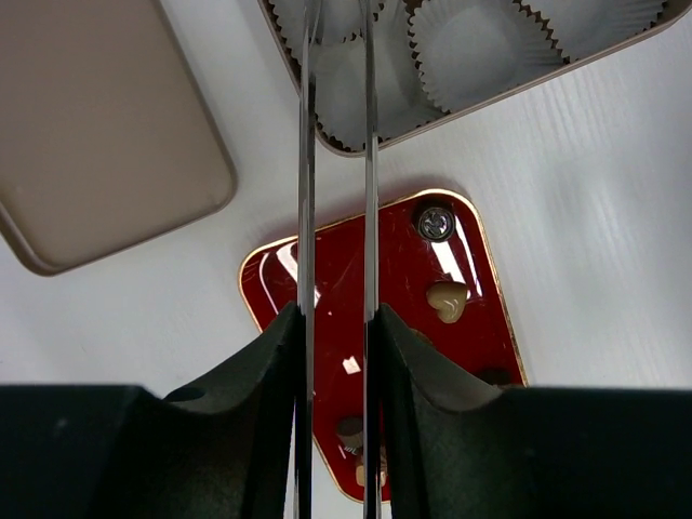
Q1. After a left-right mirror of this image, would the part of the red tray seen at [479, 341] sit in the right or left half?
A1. Left

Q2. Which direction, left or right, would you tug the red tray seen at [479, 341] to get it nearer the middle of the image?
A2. Left

